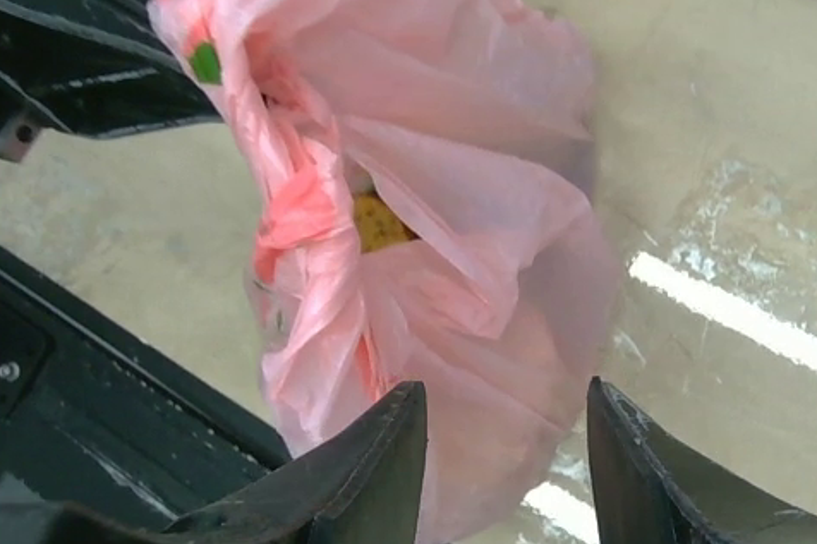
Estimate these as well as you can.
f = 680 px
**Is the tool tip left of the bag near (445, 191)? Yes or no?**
No

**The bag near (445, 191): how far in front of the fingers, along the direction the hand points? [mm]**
Looks like 112mm.

